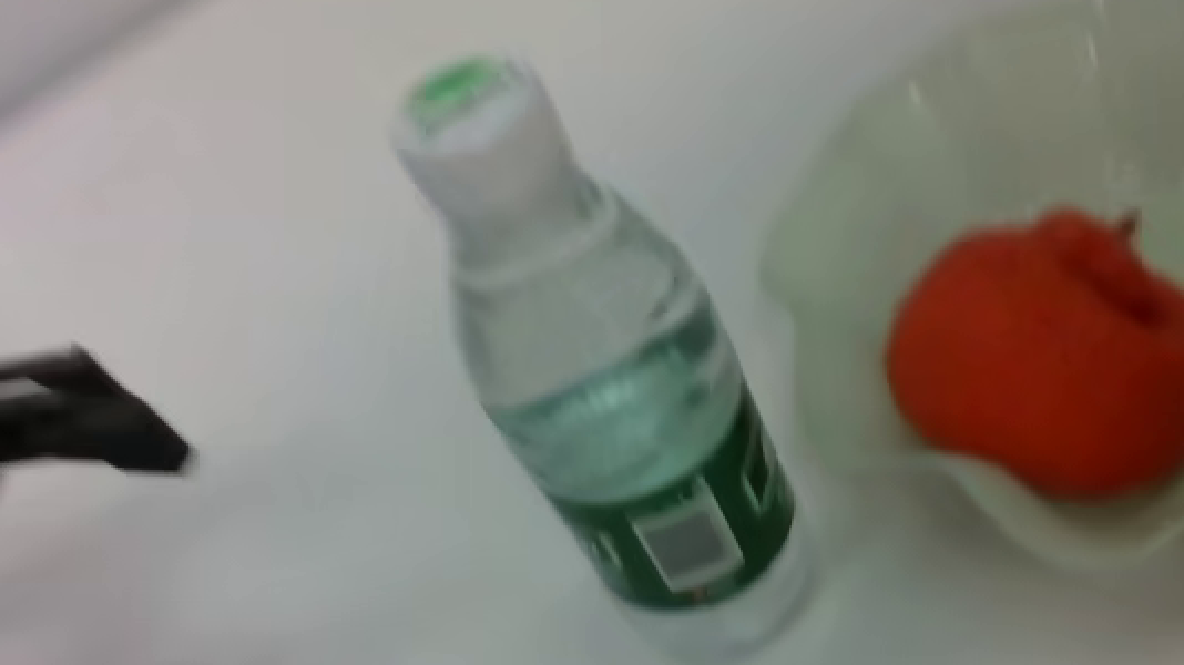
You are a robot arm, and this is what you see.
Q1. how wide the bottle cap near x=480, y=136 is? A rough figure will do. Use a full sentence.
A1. The physical width of the bottle cap near x=480, y=136 comes out to 3 centimetres.

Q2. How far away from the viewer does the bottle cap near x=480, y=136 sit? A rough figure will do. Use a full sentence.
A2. In this image, the depth of the bottle cap near x=480, y=136 is roughly 25 centimetres.

